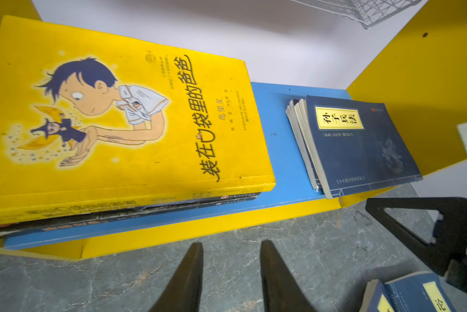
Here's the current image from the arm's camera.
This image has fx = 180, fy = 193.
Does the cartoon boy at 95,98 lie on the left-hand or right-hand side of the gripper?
Left
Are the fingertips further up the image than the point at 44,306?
Yes
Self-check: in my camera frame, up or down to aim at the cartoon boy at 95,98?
Up
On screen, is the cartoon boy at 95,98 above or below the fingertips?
Above
